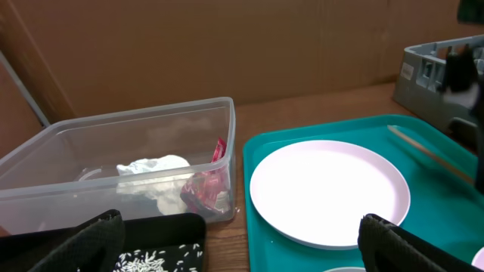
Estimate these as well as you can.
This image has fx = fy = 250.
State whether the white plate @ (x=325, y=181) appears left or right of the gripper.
right
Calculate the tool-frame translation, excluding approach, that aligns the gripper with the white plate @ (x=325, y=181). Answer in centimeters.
right 11.2 cm / down 12.8 cm
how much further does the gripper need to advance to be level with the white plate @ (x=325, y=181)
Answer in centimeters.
20.0 cm
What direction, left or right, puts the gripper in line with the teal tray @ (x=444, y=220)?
right
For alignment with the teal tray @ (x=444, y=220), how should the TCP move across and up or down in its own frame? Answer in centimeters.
right 21.6 cm / down 12.3 cm
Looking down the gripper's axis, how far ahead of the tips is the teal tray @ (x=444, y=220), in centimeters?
12.4 cm
